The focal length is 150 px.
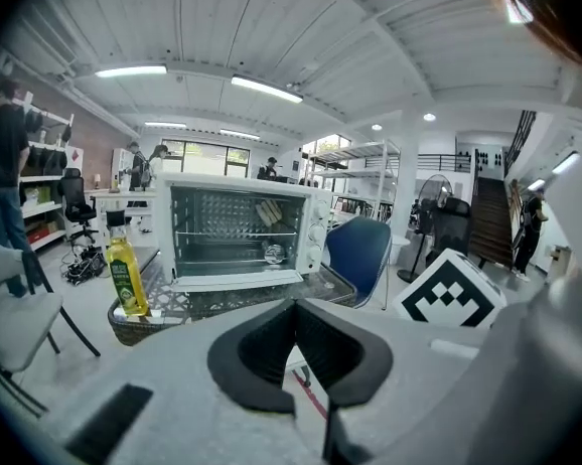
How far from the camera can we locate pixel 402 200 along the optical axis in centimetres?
208.2

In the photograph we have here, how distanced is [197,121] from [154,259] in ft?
15.115

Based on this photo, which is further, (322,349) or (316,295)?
(316,295)

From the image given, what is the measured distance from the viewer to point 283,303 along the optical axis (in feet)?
0.323

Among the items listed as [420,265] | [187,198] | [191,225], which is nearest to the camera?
[187,198]

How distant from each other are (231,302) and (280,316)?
1.005 ft

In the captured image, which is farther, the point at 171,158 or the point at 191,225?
the point at 171,158

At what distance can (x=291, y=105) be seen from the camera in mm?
2725

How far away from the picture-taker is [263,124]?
374.3 cm

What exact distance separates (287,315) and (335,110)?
3873 millimetres

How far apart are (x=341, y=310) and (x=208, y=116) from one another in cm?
477.8

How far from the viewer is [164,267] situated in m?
0.287

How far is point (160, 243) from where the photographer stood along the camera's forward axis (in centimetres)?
27.2

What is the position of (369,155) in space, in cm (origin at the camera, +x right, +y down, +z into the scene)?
(149.7, -146.7, 250.3)

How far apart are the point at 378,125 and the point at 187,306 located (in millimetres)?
4399

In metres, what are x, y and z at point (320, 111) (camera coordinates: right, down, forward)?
(0.604, -2.484, 2.545)

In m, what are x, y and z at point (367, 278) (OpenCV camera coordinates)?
(0.372, 0.229, 0.688)

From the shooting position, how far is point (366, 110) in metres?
2.403

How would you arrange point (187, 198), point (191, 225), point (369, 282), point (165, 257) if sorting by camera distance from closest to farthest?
1. point (165, 257)
2. point (187, 198)
3. point (191, 225)
4. point (369, 282)

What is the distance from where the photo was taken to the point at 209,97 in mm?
2369

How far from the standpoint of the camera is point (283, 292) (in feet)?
1.331

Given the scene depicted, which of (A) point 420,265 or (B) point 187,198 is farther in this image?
(A) point 420,265

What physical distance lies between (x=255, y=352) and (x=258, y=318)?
1.8 centimetres
